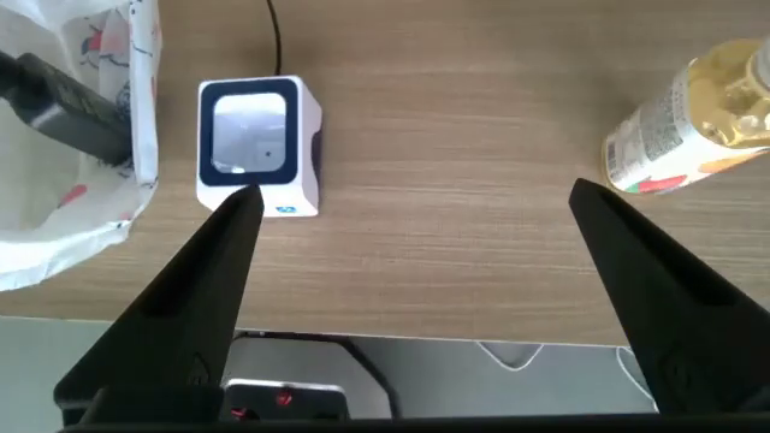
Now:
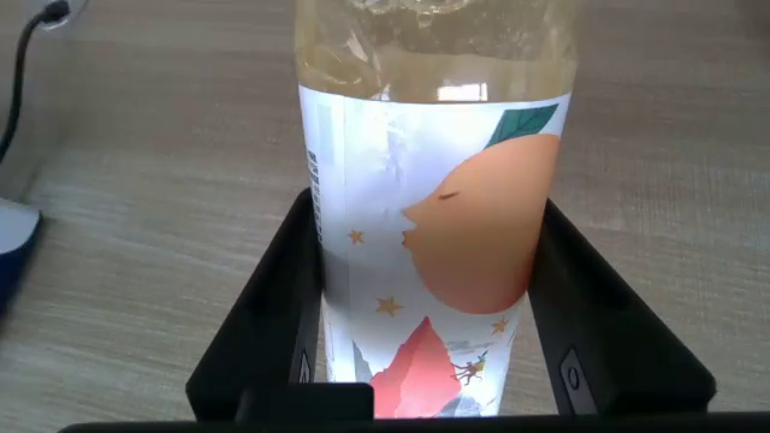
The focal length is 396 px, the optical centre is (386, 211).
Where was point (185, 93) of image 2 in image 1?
[367, 22]
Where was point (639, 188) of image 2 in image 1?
[691, 43]
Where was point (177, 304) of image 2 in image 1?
[418, 158]
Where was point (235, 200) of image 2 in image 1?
[432, 89]
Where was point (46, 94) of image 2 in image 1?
[259, 38]
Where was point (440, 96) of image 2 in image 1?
out of view
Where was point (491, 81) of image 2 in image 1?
out of view
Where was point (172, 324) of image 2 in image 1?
[419, 169]
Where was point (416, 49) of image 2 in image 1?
out of view
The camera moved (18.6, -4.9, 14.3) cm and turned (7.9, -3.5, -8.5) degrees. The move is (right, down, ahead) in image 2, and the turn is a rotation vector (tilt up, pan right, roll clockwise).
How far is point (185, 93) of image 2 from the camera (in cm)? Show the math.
Match in image 1: (367, 22)
Lens distortion: small
Corrected for the turn = (367, 22) rotated by (-7.9, 3.5, 8.5) degrees = (414, 86)
Parallax in x = 414 - 185 = 229 px
Pixels from centre = 414 - 386 = 28 px
Depth = (focal length × move right - pixels from centre × move ahead) / parallax = (396 × 18.6 - 28 × 14.3) / 229 = (7365.6 - 400.4) / 229 = 6965.2 / 229 = 30.4 cm
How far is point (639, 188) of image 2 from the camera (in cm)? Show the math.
Match in image 1: (691, 43)
Lens distortion: small
Corrected for the turn = (691, 43) rotated by (-7.9, 3.5, 8.5) degrees = (736, 145)
Parallax in x = 736 - 639 = 97 px
Pixels from centre = 736 - 386 = 350 px
Depth = (focal length × move right - pixels from centre × move ahead) / parallax = (396 × 18.6 - 350 × 14.3) / 97 = (7365.6 - 5005) / 97 = 2360.6 / 97 = 24.3 cm
